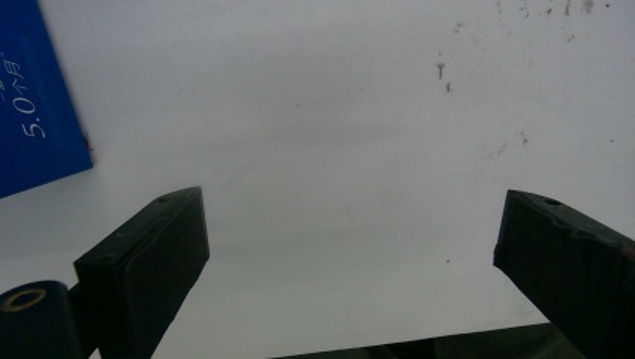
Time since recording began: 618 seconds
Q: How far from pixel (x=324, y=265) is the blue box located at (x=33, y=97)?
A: 0.161 metres.
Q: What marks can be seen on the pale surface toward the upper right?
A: There are small, dark, scattered smudges and specks on it.
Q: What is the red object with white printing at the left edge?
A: The object with white printing at the left edge is blue, not red, and it looks like part of a box or card.
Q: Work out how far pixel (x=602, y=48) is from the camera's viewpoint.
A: 0.164 metres.
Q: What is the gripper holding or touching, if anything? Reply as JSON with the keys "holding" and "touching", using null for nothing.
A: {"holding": null, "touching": null}
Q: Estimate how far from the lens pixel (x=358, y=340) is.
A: 0.207 metres.
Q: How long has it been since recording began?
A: It has been 618 seconds since recording began.
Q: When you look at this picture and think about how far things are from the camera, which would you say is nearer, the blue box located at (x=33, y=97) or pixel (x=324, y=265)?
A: The blue box located at (x=33, y=97).
